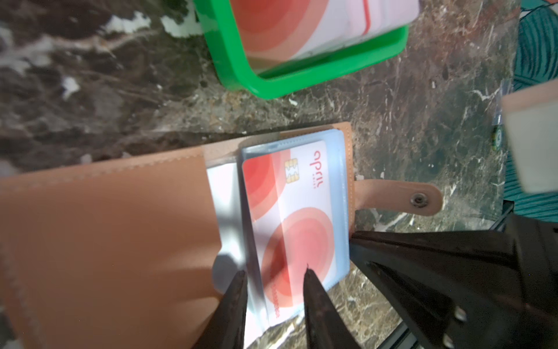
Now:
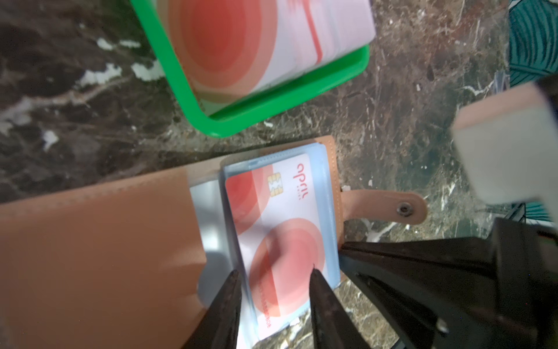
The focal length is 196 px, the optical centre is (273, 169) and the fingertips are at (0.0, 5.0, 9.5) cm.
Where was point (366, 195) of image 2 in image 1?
[379, 185]
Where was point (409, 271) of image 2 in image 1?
[426, 260]
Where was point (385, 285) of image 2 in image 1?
[394, 275]
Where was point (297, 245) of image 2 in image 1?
[308, 235]
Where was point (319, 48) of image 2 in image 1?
[368, 16]
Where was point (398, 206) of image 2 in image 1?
[412, 197]
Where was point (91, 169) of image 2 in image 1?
[113, 127]
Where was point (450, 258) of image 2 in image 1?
[469, 249]
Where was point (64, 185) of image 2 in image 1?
[83, 140]
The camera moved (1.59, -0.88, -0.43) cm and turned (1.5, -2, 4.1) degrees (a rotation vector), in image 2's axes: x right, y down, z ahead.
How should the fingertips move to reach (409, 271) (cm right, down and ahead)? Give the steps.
Same point in image 1: (426, 260)
Lens distortion: small
With the camera's turn undone = (426, 260) rotated by (-1.5, 2, -4.1) degrees = (446, 257)
Parallax in x = 446 - 409 = 37 px
Pixels from centre = 446 - 273 = 173 px
Depth = (focal length * move right - pixels from centre * move ahead) / parallax = (196 * 1.59 - 173 * (-0.43)) / 37 = (311.64 - (-74.39)) / 37 = 386.03 / 37 = 10.4 cm
Right of the camera ~ 7.3 cm
Down from the camera ~ 5.1 cm
Offset = (right, down, depth) - fingertips = (7.3, 5.1, 10.4) - (0.0, 5.0, 9.5) = (7.3, 0.1, 0.9) cm
Would the fingertips close on that exact spot? no
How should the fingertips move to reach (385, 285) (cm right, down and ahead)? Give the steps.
Same point in image 1: (394, 275)
Lens distortion: small
With the camera's turn undone = (394, 275) rotated by (-1.5, 2, -4.1) degrees = (413, 275)
Parallax in x = 413 - 385 = 28 px
Pixels from centre = 413 - 273 = 140 px
Depth = (focal length * move right - pixels from centre * move ahead) / parallax = (196 * 1.59 - 140 * (-0.43)) / 28 = (311.64 - (-60.2)) / 28 = 371.84 / 28 = 13.3 cm
Right of the camera ~ 7.6 cm
Down from the camera ~ 7.4 cm
Offset = (right, down, depth) - fingertips = (7.6, 7.4, 13.3) - (0.0, 5.0, 9.5) = (7.6, 2.4, 3.8) cm
Would the fingertips close on that exact spot? no
